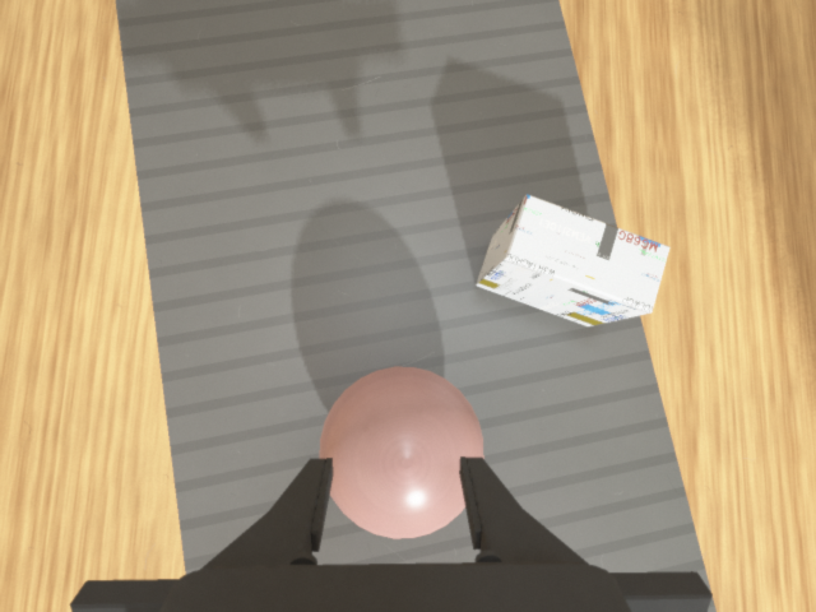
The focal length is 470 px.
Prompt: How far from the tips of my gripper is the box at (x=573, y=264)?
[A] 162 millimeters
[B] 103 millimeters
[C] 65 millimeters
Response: B

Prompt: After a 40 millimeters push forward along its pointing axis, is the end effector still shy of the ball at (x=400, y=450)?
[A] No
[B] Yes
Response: A

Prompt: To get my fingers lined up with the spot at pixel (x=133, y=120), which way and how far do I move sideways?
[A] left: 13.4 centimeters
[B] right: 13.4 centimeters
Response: A

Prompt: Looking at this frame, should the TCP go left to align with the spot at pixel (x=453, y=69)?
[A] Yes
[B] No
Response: B

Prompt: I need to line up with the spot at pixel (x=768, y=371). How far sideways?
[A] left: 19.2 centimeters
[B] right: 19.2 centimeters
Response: B

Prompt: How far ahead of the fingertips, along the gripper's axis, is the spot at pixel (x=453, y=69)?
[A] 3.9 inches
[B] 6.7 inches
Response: B

